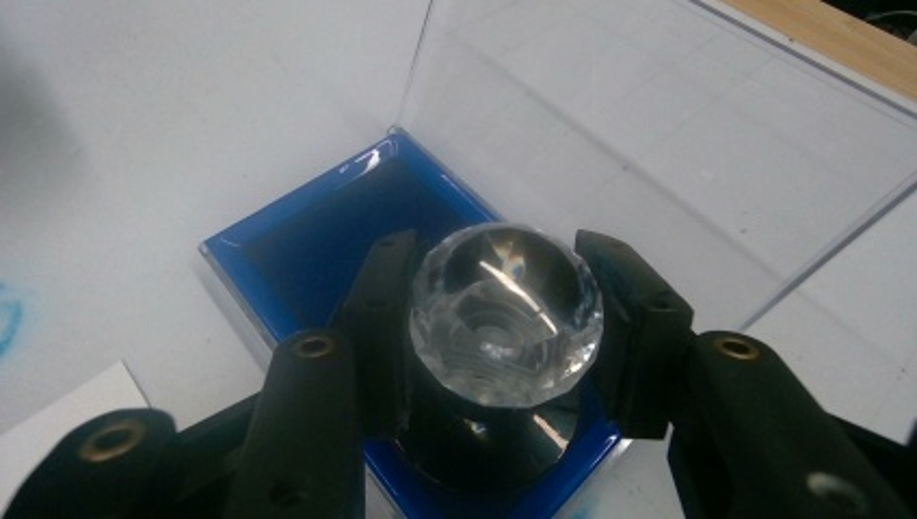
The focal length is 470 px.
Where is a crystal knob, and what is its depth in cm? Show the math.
Position in the image: (504, 290)
Endpoints: (412, 315), (602, 315)
Apparent size = 602 - 412 = 190 px
Real size: about 3.4 cm
Depth = focal length * real size / apparent size = 470 * 3.4 / 190 = 8.4 cm
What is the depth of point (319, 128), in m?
0.208
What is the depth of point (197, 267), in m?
0.169
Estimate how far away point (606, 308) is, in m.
0.085
